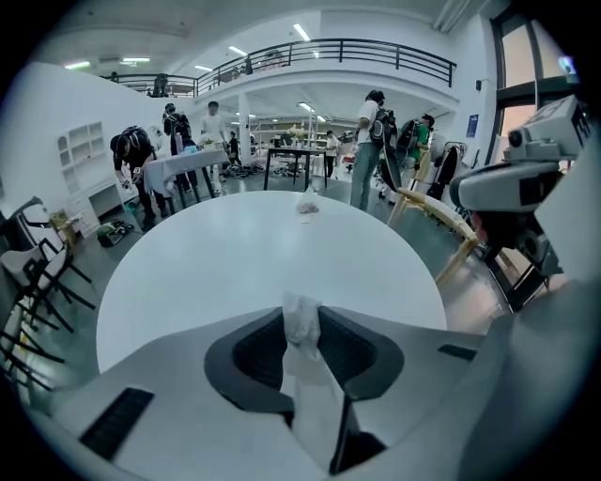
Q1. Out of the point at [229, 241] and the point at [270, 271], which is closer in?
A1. point at [270, 271]

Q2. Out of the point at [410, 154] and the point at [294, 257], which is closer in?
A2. point at [294, 257]

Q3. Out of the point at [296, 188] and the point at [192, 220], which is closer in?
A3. point at [192, 220]

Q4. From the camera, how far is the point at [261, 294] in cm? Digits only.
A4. 15.2

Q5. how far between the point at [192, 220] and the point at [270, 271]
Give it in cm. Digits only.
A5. 22.2

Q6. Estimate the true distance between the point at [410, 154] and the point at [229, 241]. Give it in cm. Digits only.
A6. 285.7

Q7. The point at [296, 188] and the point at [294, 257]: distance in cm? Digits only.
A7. 275.5

